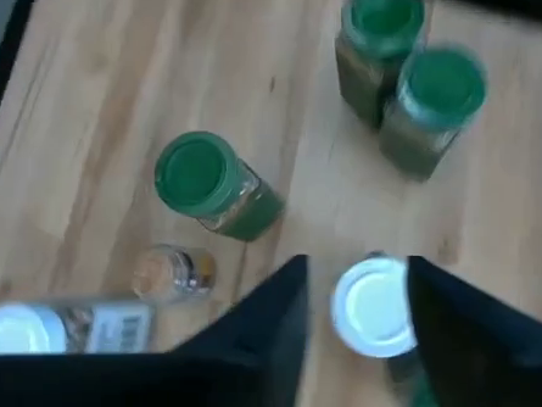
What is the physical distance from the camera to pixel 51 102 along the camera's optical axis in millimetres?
369

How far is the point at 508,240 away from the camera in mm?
263

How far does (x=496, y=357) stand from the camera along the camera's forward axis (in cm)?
5.7

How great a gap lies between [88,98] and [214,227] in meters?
0.213

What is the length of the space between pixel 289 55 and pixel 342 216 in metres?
0.142

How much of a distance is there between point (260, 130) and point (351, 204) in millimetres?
94

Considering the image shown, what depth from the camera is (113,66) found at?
36.2 centimetres

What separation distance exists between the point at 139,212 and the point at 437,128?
0.782 ft

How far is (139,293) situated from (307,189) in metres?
0.136

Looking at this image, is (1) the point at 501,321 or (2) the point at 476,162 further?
(2) the point at 476,162

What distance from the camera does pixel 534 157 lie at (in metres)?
0.269

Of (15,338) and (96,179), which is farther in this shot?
(96,179)

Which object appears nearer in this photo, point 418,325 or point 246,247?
point 418,325

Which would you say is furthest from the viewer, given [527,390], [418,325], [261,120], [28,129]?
[28,129]

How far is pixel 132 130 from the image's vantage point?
1.135 ft

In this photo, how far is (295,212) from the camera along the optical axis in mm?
302

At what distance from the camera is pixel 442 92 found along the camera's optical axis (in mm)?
183

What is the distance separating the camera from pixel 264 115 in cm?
32.2

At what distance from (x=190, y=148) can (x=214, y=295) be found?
136 mm

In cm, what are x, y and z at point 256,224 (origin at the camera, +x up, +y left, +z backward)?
(-1.4, 0.9, -26.9)

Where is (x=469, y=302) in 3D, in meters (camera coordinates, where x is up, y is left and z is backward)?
(-0.019, -0.038, -0.071)

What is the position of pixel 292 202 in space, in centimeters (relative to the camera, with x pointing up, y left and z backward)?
(0.0, -1.8, -30.3)

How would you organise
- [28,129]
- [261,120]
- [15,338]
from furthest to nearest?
[28,129] > [261,120] > [15,338]
